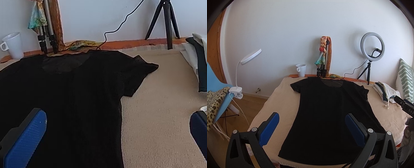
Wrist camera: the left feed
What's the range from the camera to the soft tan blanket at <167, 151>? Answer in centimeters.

24.6 centimeters

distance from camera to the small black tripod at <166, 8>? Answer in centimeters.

48.5 centimeters

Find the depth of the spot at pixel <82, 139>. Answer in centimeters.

28.3 centimeters

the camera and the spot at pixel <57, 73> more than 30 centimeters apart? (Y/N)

Y

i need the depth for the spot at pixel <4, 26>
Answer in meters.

0.645 meters

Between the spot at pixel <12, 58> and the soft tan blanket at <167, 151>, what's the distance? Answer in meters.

0.664 meters

